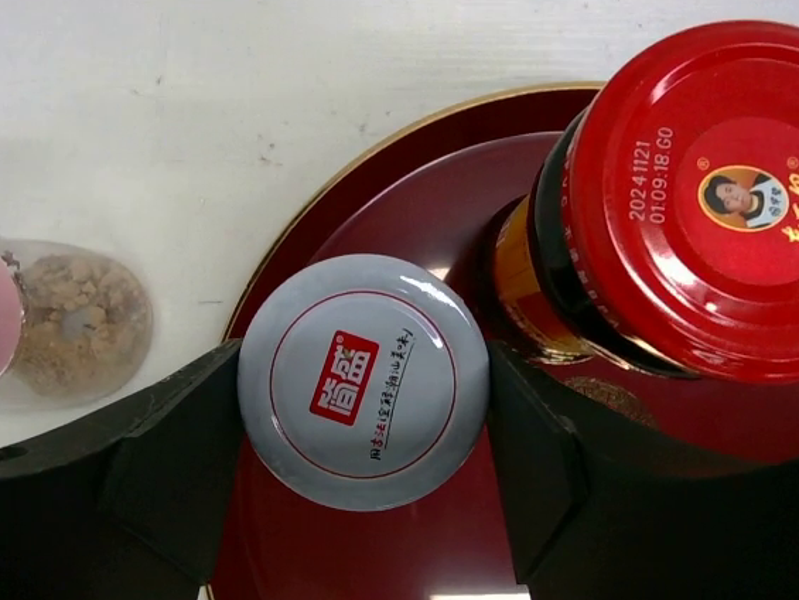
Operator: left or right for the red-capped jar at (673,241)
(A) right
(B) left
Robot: A
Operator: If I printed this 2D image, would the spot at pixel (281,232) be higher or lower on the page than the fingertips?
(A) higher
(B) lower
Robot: A
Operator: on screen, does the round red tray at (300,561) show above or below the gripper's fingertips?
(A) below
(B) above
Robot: A
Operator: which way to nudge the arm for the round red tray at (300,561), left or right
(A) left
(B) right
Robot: A
